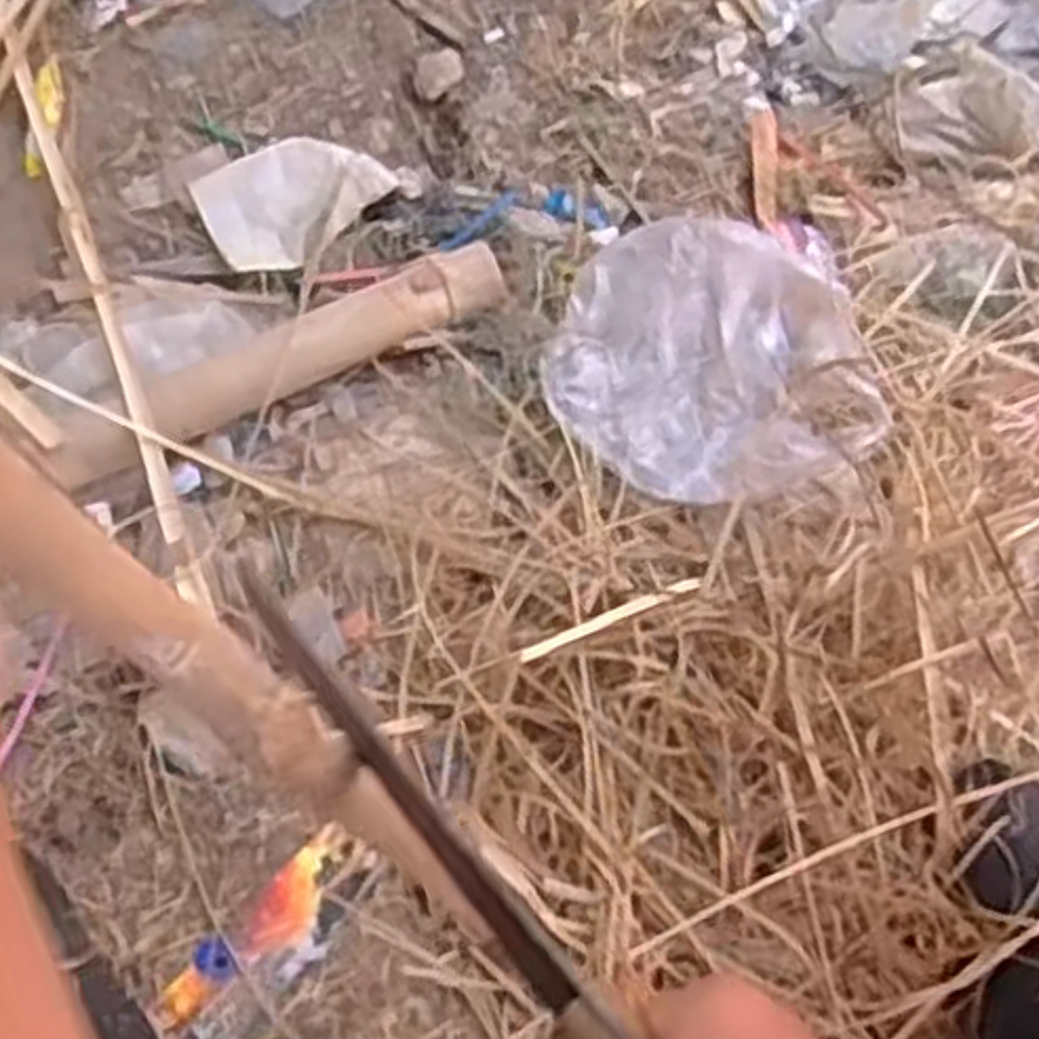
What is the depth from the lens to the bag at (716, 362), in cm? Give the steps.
Edges: (540, 366), (872, 368)
Real span parallel to the image plane ≈ 21.3 cm
Span in pixels = √((872 − 540)² + (368 − 366)²) = 332 px
Focal length ≈ 1340 px
Distance = focal length × real span ÷ span in pixels = 1340 × 21.3 ÷ 332 = 86.0 cm
